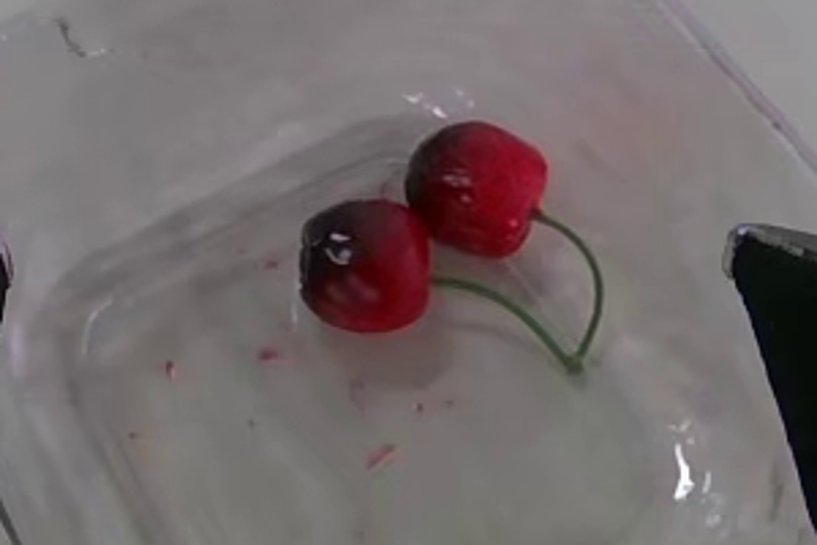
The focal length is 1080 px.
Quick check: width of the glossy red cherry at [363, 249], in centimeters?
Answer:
2.8 centimeters
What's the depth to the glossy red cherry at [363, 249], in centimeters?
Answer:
23.5 centimeters
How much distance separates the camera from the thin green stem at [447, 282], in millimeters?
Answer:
250 millimeters
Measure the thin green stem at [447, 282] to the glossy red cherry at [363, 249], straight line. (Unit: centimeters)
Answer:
2.7 centimeters
